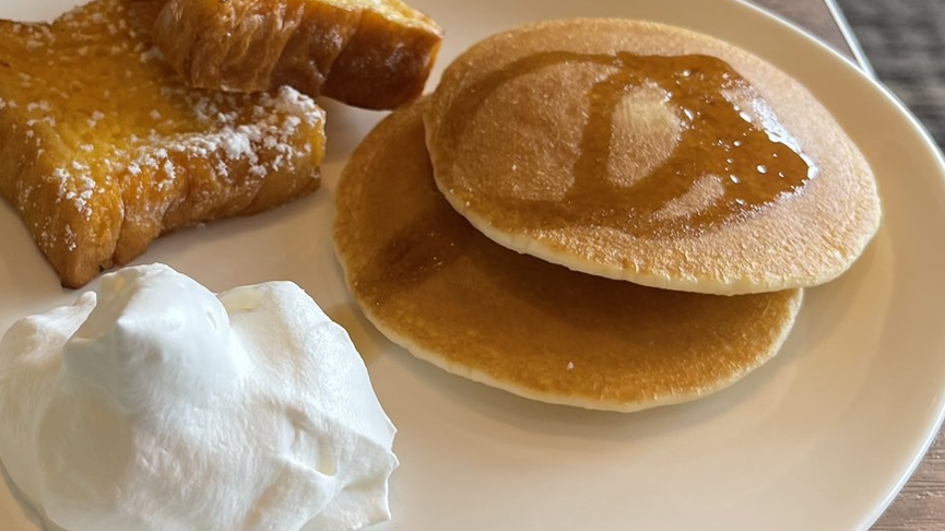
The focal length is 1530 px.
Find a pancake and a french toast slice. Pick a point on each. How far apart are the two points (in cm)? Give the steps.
Pancake: pixel (529, 296), depth ≈ 31.2 cm
French toast slice: pixel (111, 134), depth ≈ 32.2 cm
Difference in the image plane ≈ 9.3 cm
Depth difference = 32.2 - 31.2 = 1.0 cm
Distance = sqrt(difference in the image plane^2 + depth difference^2) = sqrt(9.3^2 + 1.0^2) = 9.4 cm
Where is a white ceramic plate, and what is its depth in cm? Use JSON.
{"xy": [484, 472], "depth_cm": 28.6}
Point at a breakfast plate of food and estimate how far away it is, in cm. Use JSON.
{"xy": [315, 311], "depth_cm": 28.2}
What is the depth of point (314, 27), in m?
0.331
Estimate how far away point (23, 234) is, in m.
0.317
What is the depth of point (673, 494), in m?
0.284
